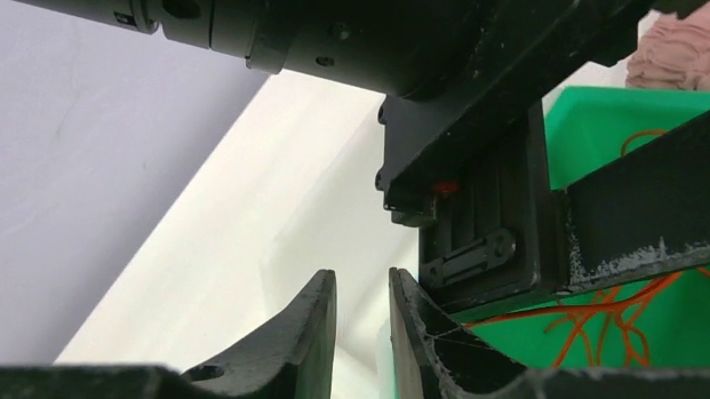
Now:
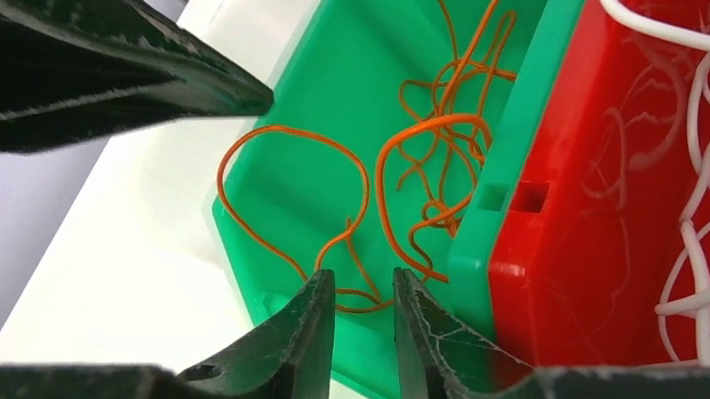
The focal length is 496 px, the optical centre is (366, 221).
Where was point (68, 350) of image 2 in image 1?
hidden
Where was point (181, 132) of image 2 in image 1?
[341, 211]
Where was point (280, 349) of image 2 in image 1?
on the gripper
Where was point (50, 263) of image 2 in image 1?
[131, 283]
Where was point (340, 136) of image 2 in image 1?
hidden
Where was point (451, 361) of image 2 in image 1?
on the gripper
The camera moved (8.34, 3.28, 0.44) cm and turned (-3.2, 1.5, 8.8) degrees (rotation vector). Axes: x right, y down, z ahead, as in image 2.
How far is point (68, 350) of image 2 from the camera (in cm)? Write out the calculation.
Same point in image 1: hidden, so can't triangulate
Depth ≈ 40.8 cm
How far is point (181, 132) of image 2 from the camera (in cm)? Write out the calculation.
Same point in image 1: (341, 211)
Lens distortion: small
With the camera's turn undone = (341, 211) rotated by (3.2, -1.5, -8.8) degrees = (325, 188)
Shift in x = 325 - 181 = 144 px
Pixels from centre = 325 - 366 = -41 px
Depth = (focal length * move right - pixels from centre * move ahead) / shift = (496 * 8.34 - (-41) * 0.44) / 144 = (4136.64 - (-18.04)) / 144 = 4154.68 / 144 = 28.9 cm
